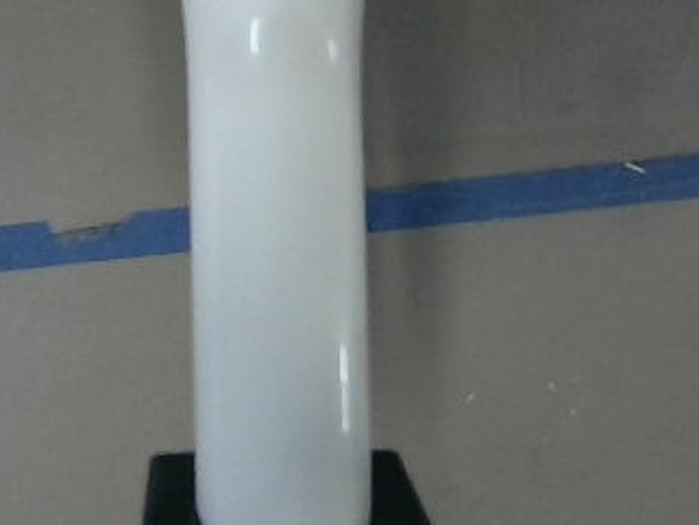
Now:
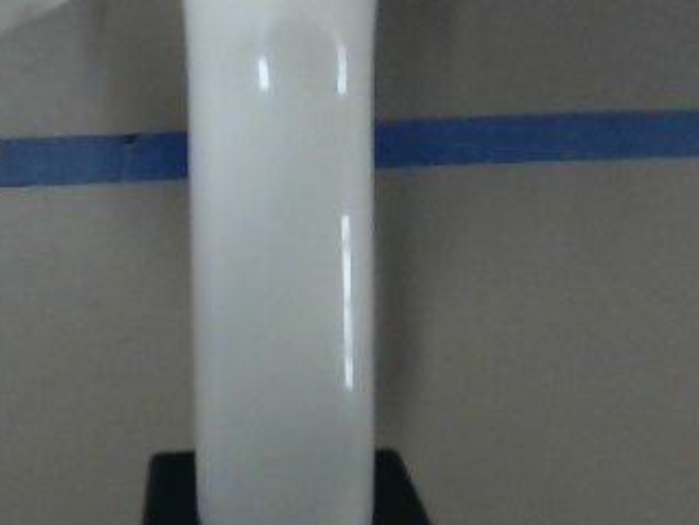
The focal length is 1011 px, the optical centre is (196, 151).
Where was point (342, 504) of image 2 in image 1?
moved
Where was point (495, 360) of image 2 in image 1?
out of view
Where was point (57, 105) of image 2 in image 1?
out of view
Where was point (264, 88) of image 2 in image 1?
moved
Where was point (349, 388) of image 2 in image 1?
moved
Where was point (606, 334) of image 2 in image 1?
out of view
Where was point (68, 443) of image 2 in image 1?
out of view
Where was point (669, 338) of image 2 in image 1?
out of view
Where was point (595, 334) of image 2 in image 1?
out of view
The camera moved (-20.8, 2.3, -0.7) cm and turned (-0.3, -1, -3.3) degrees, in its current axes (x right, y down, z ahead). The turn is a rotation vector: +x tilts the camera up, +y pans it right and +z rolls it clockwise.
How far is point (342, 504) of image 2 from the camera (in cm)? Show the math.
In image 1: it moved, so can't triangulate
Estimated depth: about 12.3 cm
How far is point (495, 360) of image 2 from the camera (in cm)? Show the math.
In image 1: out of view, so can't triangulate
Estimated depth: about 21.8 cm
